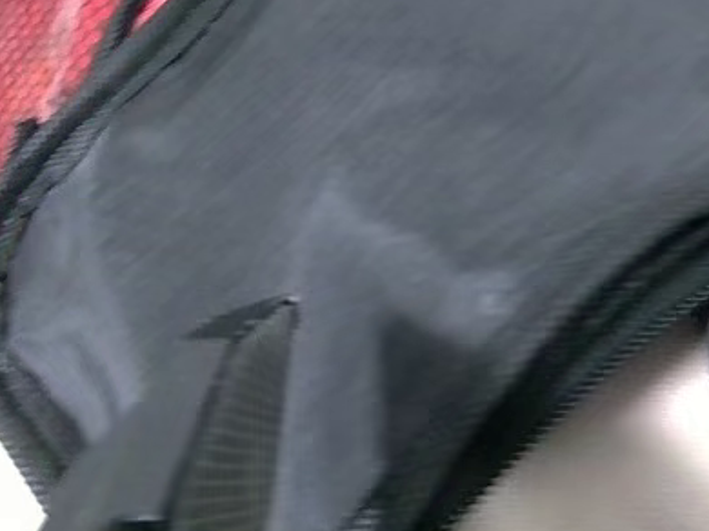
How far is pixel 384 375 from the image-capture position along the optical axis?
0.11m

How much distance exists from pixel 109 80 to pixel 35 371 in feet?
0.22

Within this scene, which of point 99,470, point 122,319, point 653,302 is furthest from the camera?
point 122,319

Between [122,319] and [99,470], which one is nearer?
[99,470]

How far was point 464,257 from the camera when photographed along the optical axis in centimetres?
11.3

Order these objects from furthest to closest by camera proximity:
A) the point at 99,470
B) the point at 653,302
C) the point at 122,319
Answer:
the point at 122,319
the point at 653,302
the point at 99,470

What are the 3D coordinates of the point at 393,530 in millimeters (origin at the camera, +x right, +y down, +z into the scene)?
(6, 39, 106)

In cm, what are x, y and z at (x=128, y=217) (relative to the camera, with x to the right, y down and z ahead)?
(-4.8, -1.0, 15.6)

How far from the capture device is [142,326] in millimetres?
131

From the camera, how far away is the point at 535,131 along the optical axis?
120mm

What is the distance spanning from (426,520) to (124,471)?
5.4 cm

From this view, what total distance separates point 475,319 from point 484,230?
1.6 centimetres

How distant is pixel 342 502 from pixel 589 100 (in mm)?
77

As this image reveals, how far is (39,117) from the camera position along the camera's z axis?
0.19 m

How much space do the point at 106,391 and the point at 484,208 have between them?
7.4cm

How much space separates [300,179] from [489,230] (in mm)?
43

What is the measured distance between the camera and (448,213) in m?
0.12

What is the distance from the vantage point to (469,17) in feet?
0.45

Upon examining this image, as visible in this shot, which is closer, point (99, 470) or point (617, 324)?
point (99, 470)

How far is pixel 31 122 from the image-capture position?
0.613ft

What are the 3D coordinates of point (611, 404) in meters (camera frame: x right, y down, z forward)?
(0.038, 0.021, 0.104)

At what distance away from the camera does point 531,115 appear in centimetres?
12.2

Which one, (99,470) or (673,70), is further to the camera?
(673,70)
